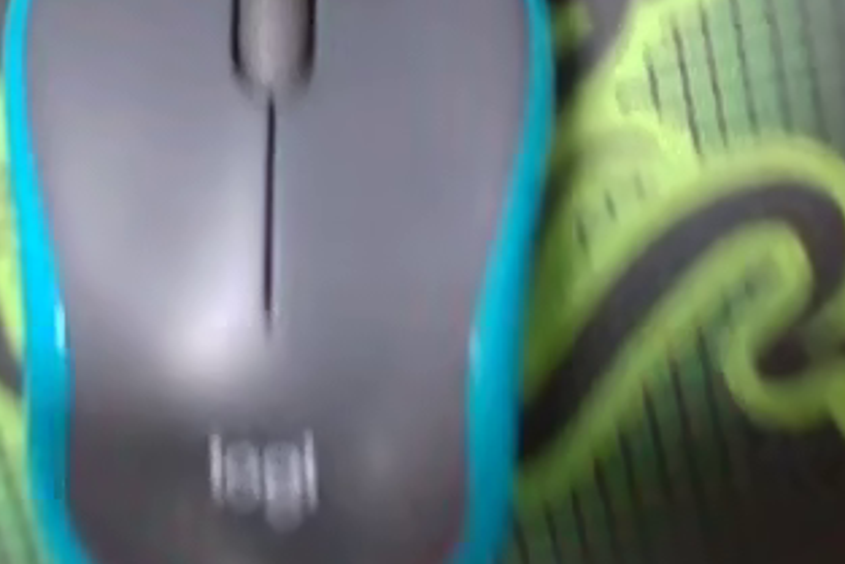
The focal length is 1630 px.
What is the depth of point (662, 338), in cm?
19.4
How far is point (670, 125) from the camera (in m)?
0.187
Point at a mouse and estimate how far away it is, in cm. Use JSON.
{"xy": [276, 47], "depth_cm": 16.4}
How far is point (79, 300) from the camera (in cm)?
16.4
